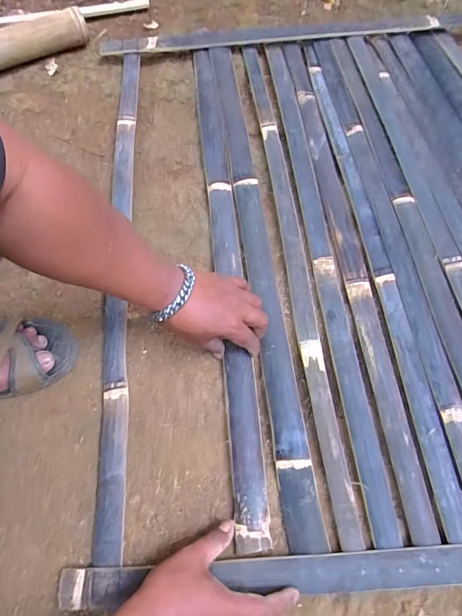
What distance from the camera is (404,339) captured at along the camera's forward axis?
1.735ft

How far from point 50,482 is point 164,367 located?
0.630 feet

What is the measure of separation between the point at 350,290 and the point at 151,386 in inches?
11.71

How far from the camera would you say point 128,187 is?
649mm

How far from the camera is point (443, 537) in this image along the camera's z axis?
0.439 meters

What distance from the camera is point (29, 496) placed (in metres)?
0.489

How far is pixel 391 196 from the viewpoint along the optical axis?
609mm

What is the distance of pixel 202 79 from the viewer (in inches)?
28.80

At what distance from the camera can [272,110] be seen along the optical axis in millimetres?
718

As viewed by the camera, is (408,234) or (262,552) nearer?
(262,552)

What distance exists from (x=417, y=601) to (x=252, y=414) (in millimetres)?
258

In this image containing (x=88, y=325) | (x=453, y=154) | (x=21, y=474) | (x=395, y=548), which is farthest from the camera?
(x=453, y=154)

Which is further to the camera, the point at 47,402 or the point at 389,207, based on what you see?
the point at 389,207

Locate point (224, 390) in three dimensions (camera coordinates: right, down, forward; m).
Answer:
(-0.008, 0.106, 0.524)

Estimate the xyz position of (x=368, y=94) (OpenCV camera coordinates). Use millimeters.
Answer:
(237, -370, 704)

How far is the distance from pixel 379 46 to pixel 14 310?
0.785 metres

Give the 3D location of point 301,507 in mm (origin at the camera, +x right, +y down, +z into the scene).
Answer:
(79, 225, 460)

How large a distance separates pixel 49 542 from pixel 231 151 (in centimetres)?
59.5

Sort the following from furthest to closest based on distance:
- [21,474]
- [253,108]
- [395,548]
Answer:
1. [253,108]
2. [21,474]
3. [395,548]

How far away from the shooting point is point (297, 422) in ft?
1.628

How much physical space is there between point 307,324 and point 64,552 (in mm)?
398

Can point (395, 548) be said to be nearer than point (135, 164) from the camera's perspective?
Yes

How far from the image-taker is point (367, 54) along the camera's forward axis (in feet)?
2.438
